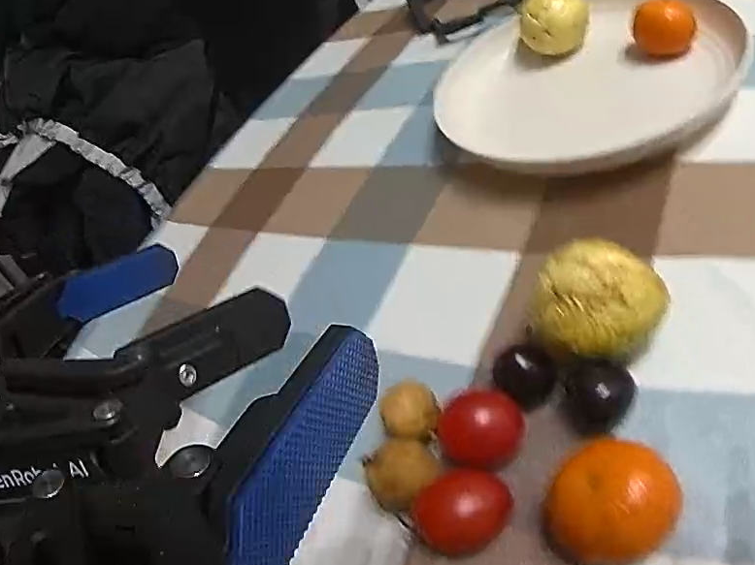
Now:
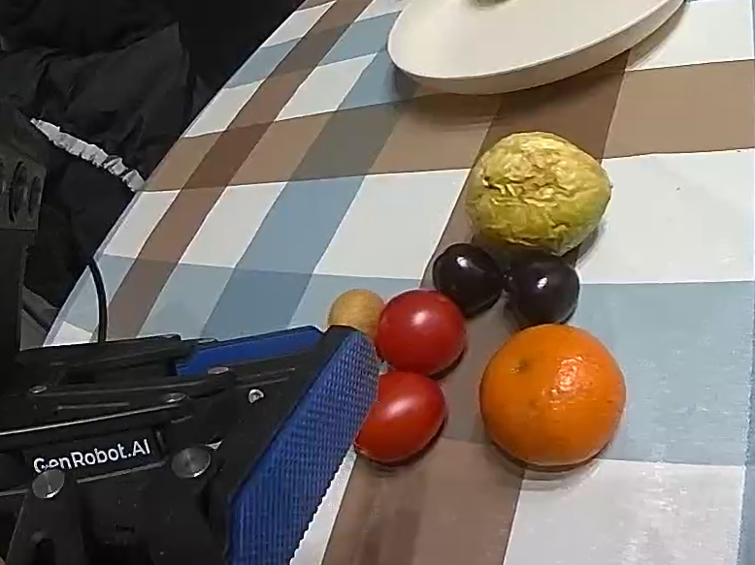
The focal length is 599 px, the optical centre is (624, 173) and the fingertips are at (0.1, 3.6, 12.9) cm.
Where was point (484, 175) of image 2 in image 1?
[551, 285]
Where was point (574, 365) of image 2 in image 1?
[638, 479]
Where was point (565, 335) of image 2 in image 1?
[630, 451]
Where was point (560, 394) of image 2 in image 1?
[625, 506]
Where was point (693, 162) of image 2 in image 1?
[742, 269]
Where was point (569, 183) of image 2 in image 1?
[634, 302]
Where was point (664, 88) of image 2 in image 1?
[714, 186]
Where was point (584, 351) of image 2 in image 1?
[646, 464]
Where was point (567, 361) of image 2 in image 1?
[632, 476]
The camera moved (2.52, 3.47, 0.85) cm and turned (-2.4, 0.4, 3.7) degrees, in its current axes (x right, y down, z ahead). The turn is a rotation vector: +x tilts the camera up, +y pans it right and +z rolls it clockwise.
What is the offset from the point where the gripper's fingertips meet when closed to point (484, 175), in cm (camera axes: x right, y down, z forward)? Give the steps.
In image 1: (551, 285)
Lens distortion: small
Corrected for the turn = (551, 285) rotated by (2.4, -0.4, -3.7) degrees = (554, 264)
Parallax in y = 264 - 175 = 89 px
Pixels from centre = 264 - 173 = 91 px
Depth = (focal length × move down - pixels from centre × move ahead) / parallax = (599 × 3.47 - 91 × 0.85) / 89 = (2078.53 - 77.35) / 89 = 2001.18 / 89 = 22.5 cm
Right of the camera = (x - centre x) × depth / focal length = (484 - 624) × 22.5 / 599 = -5.3 cm
Down from the camera = (y - centre y) × depth / focal length = (175 - 173) × 22.5 / 599 = 0.1 cm
Offset = (right, down, depth) - fingertips = (-5.3, 0.1, 22.5) - (0.1, 3.6, 12.9) = (-5.4, -3.5, 9.6) cm
If I closed now, would that point be between the fingertips? no
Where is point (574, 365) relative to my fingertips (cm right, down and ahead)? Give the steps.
In image 1: (638, 479)
Lens distortion: too large to triangulate
Depth by eye ≈ 16.9 cm
Right of the camera ≈ -1.5 cm
Down from the camera ≈ 5.7 cm
Offset = (right, down, depth) - fingertips = (-1.5, 5.7, 16.9) - (0.1, 3.6, 12.9) = (-1.6, 2.1, 4.0) cm
If I closed now, would that point be between the fingertips? no
